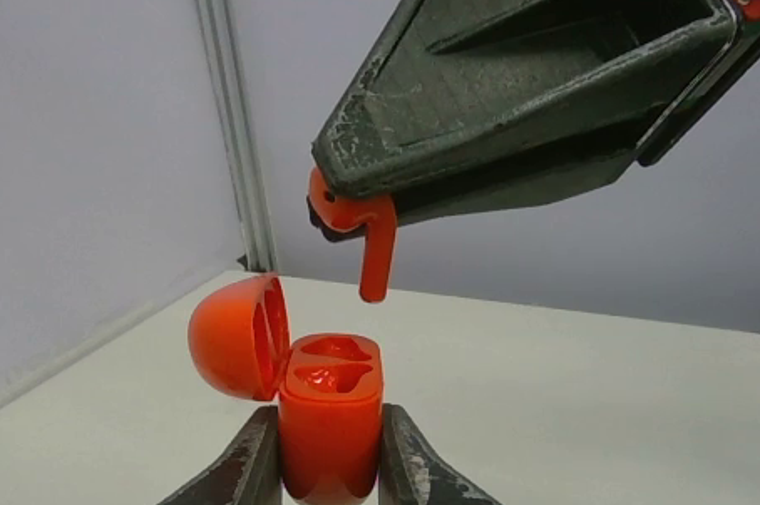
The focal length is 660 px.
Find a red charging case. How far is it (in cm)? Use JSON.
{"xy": [325, 377], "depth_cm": 12.6}
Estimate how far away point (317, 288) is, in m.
0.85
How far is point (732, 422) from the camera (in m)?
0.51
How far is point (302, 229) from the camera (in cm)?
94.2
